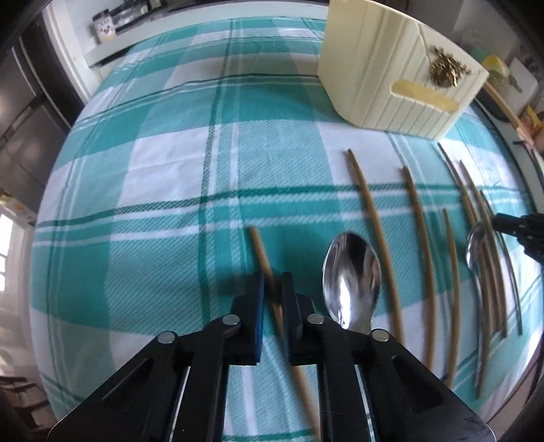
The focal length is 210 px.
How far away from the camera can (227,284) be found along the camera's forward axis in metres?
0.12

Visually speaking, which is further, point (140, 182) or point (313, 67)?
point (313, 67)

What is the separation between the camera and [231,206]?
143 mm

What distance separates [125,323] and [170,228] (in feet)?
0.26

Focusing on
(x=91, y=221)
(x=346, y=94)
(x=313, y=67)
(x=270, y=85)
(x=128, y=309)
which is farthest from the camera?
(x=313, y=67)

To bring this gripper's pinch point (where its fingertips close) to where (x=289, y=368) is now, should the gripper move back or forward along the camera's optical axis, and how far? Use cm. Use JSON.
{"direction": "back", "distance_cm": 2.5}

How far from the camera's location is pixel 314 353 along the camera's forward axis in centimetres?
6.8

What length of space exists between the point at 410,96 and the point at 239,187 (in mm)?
176

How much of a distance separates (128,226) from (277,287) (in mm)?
119

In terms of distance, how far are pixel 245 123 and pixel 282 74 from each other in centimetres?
10.8

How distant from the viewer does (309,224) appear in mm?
140

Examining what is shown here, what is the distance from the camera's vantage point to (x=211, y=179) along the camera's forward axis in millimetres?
151

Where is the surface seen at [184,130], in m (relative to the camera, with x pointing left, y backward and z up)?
(0.081, -0.171, 0.089)

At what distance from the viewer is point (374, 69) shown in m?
0.12

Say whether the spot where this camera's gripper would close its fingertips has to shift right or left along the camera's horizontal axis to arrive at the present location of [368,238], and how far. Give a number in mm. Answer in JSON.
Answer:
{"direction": "right", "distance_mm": 69}

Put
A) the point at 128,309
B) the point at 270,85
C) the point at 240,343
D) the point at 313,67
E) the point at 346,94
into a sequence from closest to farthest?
the point at 240,343 → the point at 128,309 → the point at 346,94 → the point at 270,85 → the point at 313,67

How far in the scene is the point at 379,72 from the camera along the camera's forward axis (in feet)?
0.39

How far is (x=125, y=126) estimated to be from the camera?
0.18 metres

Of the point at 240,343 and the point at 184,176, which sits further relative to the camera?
the point at 184,176

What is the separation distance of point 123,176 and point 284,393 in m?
0.21

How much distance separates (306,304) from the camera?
0.09 meters

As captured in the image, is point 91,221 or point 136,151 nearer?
point 91,221

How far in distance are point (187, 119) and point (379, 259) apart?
20.9 centimetres

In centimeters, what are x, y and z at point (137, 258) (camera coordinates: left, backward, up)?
(9.5, -12.7, -2.4)

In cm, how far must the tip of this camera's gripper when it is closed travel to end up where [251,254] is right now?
2.0

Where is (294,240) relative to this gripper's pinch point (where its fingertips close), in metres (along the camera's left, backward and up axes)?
(-0.016, -0.005, 0.025)

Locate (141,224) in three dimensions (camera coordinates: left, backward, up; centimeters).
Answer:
(9.6, -13.6, 0.1)
